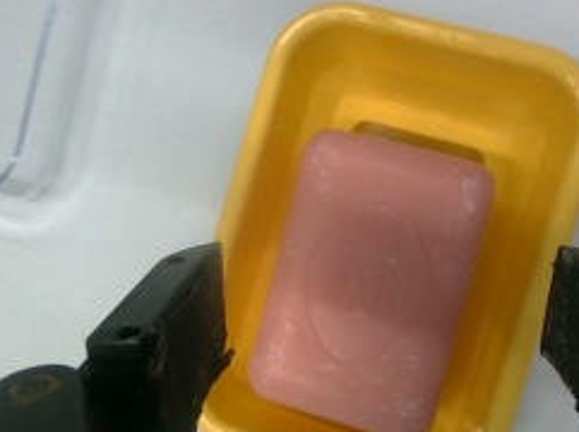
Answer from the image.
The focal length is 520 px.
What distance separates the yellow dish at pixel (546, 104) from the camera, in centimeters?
14.3 centimeters

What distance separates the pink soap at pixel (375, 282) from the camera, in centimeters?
13.6 centimeters

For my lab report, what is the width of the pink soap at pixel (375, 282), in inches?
2.0 inches

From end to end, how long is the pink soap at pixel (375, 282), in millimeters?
76 millimeters

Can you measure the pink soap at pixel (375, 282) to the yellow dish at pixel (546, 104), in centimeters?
6.8 centimeters

